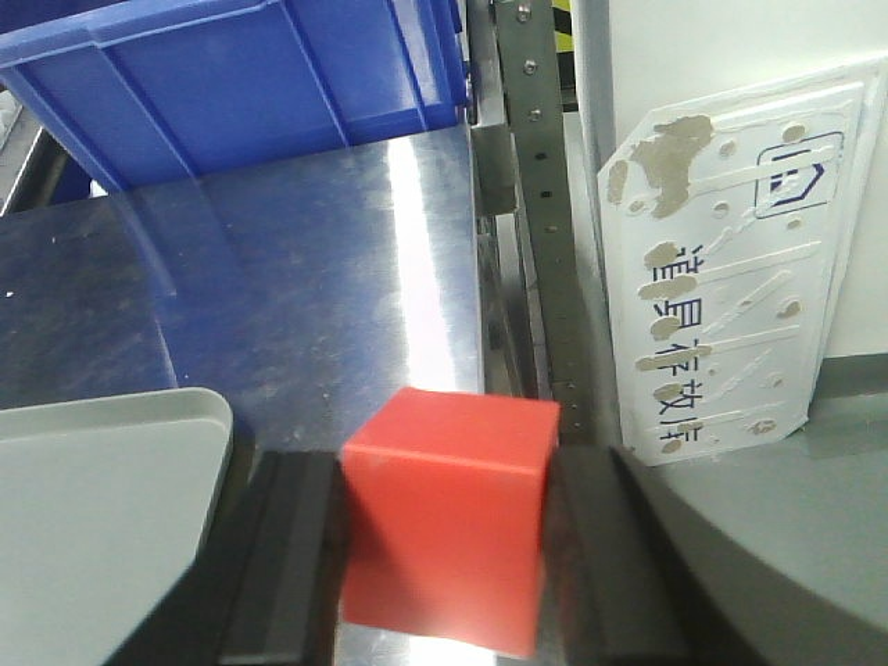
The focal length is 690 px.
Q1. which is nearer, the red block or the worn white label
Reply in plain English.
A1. For the red block versus the worn white label, closer to the camera is the red block.

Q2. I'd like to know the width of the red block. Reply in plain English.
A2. The red block measures 1.2 inches across.

